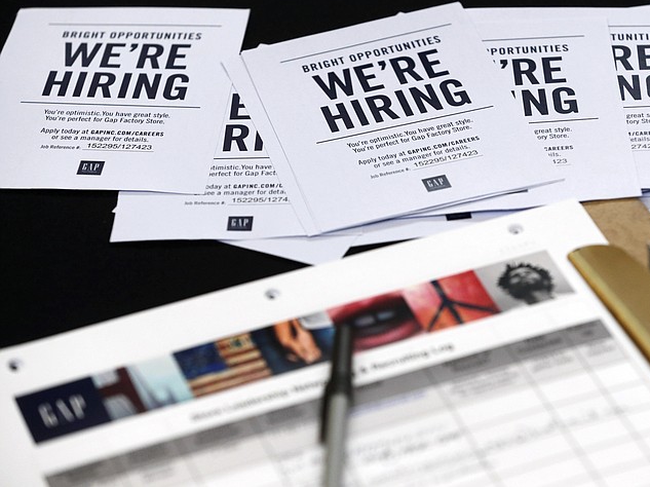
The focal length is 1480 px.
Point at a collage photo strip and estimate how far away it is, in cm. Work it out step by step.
Pixel: (292, 346)
Endpoints: (25, 416), (559, 272)
Size in the image = √((559 − 25)² + (416 − 272)²) = 553 px
Physical size ≈ 21.2 cm
Distance from the camera = focal length × physical size / size in the image = 1480 × 21.2 / 553 = 56.7 cm
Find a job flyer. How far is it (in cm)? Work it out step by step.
Pixel: (391, 118)
Endpoints: (246, 100), (527, 130)
Size in the image = √((527 − 246)² + (130 − 100)²) = 283 px
Physical size ≈ 13.6 cm
Distance from the camera = focal length × physical size / size in the image = 1480 × 13.6 / 283 = 71.1 cm
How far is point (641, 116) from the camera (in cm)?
71.2
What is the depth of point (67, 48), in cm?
76.1
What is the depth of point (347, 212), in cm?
66.3
